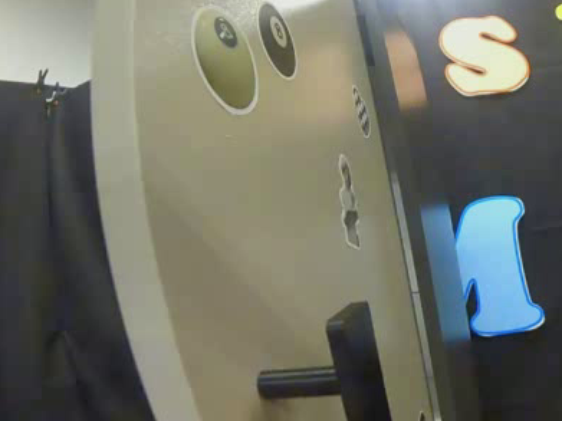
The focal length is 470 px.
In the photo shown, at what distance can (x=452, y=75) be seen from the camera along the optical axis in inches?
35.26

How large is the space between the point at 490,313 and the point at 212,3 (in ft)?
2.639

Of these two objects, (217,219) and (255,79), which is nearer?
(217,219)

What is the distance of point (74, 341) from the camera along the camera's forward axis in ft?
3.287

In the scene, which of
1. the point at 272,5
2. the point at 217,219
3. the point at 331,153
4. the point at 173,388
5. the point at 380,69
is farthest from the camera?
the point at 380,69

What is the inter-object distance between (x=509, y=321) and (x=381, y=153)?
573 mm

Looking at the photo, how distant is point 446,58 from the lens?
2.972 ft

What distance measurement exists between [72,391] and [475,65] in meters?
1.259

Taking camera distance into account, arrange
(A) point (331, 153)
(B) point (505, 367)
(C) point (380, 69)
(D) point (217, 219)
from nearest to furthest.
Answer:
(D) point (217, 219)
(A) point (331, 153)
(C) point (380, 69)
(B) point (505, 367)

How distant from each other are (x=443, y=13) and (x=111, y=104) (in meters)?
1.034

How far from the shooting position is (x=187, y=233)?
4.58 inches

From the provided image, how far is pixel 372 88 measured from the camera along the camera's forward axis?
15.82 inches

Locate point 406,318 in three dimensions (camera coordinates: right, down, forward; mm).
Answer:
(99, 97, 347)

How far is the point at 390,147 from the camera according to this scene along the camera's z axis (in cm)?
39.2

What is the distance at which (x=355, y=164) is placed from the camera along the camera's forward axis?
0.296 metres

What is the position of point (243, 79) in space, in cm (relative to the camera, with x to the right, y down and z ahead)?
(-1.6, -5.5, 16.4)

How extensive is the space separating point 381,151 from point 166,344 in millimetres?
324

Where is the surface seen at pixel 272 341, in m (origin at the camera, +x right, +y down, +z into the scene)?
(-0.004, 0.047, 0.141)

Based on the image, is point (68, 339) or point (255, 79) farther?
point (68, 339)

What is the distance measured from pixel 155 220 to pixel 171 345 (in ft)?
0.107

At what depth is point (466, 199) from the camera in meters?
0.842

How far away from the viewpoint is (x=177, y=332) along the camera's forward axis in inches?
4.01

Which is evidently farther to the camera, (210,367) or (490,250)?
(490,250)
